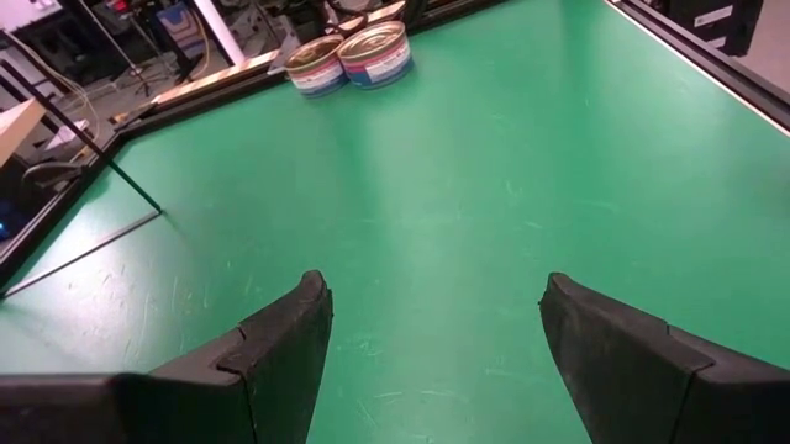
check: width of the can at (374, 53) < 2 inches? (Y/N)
N
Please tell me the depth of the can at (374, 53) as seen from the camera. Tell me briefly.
About 17.7 inches.
